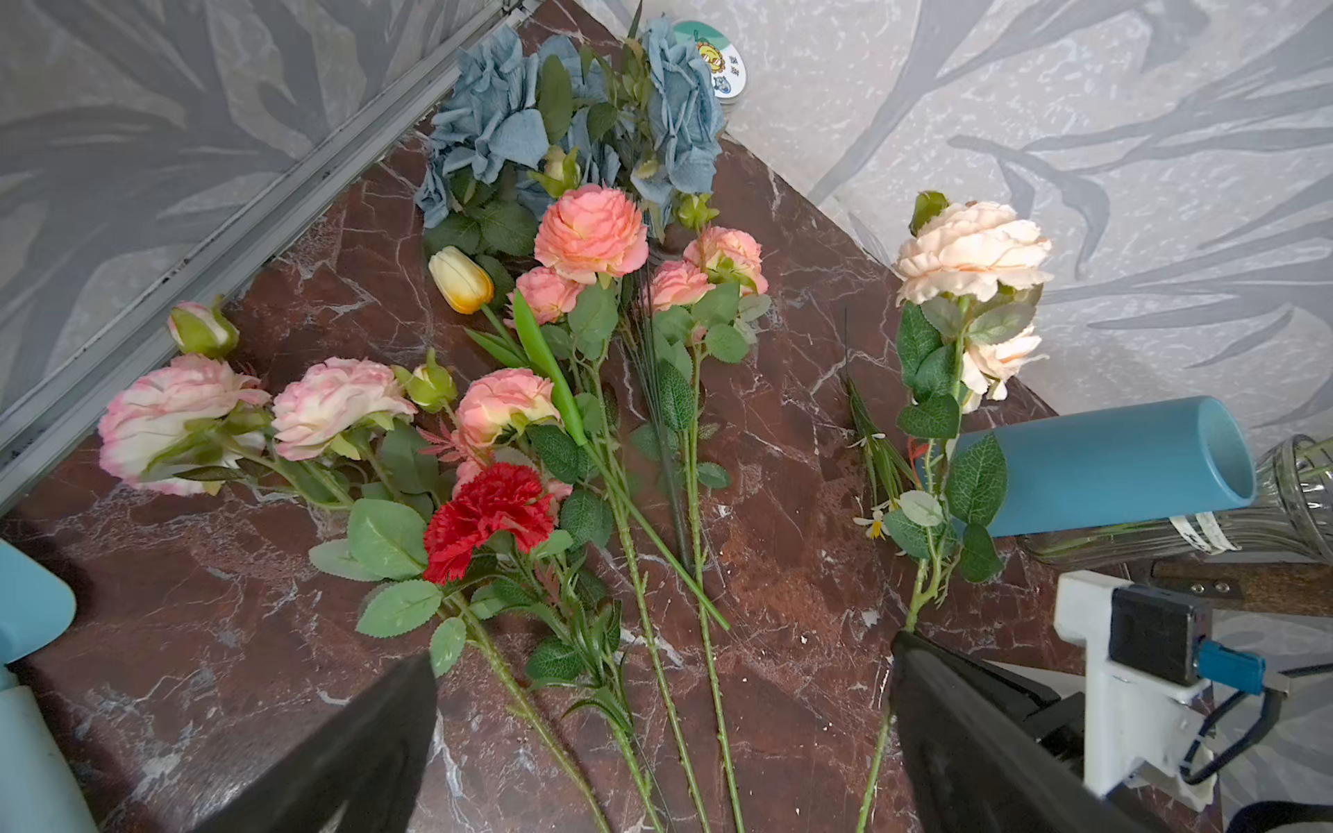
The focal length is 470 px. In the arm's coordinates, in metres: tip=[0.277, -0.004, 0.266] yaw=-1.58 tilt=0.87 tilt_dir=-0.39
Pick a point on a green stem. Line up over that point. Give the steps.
Green stem: at (479, 634)
Going straight down, the gripper lands at: (522, 613)
Error right in the image: about -0.021 m
Error up in the image: about -0.012 m
Image right, in the arm's axes = (cos(yaw), sin(yaw)) = (cos(-1.58), sin(-1.58)) = (-0.009, -1.000)
Image up, in the arm's axes = (-sin(yaw), cos(yaw)) = (1.000, -0.009)
Move = error right * image right + error up * image up = -0.021 * (-0.009, -1.000) + (-0.012) * (1.000, -0.009) = (-0.012, 0.021) m
New position = tip + move = (0.277, -0.004) + (-0.012, 0.021) = (0.265, 0.017) m
Distance to move = sqrt((-0.012)^2 + 0.021^2) = 0.024 m
Lined up before the move (within 0.02 m)? 0.024 >= 0.02, so no
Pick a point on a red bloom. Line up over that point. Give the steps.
Red bloom: at (497, 501)
Going straight down, the gripper lands at: (522, 613)
Error right in the image: about -0.023 m
Error up in the image: about 0.054 m
Image right, in the arm's axes = (cos(yaw), sin(yaw)) = (cos(-1.58), sin(-1.58)) = (-0.009, -1.000)
Image up, in the arm's axes = (-sin(yaw), cos(yaw)) = (1.000, -0.009)
Move = error right * image right + error up * image up = -0.023 * (-0.009, -1.000) + 0.054 * (1.000, -0.009) = (0.054, 0.023) m
New position = tip + move = (0.277, -0.004) + (0.054, 0.023) = (0.331, 0.019) m
Distance to move = sqrt(0.054^2 + 0.023^2) = 0.059 m
Lined up before the move (within 0.02 m)? 0.059 >= 0.02, so no
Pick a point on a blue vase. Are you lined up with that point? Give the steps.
Blue vase: at (1141, 461)
Going straight down, the gripper lands at: (522, 613)
Error right in the image: about 0.398 m
Error up in the image: about 0.092 m
Image right, in the arm's axes = (cos(yaw), sin(yaw)) = (cos(-1.58), sin(-1.58)) = (-0.009, -1.000)
Image up, in the arm's axes = (-sin(yaw), cos(yaw)) = (1.000, -0.009)
Move = error right * image right + error up * image up = 0.398 * (-0.009, -1.000) + 0.092 * (1.000, -0.009) = (0.088, -0.399) m
New position = tip + move = (0.277, -0.004) + (0.088, -0.399) = (0.365, -0.403) m
Distance to move = sqrt(0.088^2 + (-0.399)^2) = 0.409 m
Lined up (within 0.02 m)? 0.409 >= 0.02, so no
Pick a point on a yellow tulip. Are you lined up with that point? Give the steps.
Yellow tulip: at (465, 284)
Going straight down, the gripper lands at: (522, 613)
Error right in the image: about -0.054 m
Error up in the image: about 0.198 m
Image right, in the arm's axes = (cos(yaw), sin(yaw)) = (cos(-1.58), sin(-1.58)) = (-0.009, -1.000)
Image up, in the arm's axes = (-sin(yaw), cos(yaw)) = (1.000, -0.009)
Move = error right * image right + error up * image up = -0.054 * (-0.009, -1.000) + 0.198 * (1.000, -0.009) = (0.198, 0.052) m
New position = tip + move = (0.277, -0.004) + (0.198, 0.052) = (0.475, 0.048) m
Distance to move = sqrt(0.198^2 + 0.052^2) = 0.205 m
Lined up (within 0.02 m)? 0.205 >= 0.02, so no
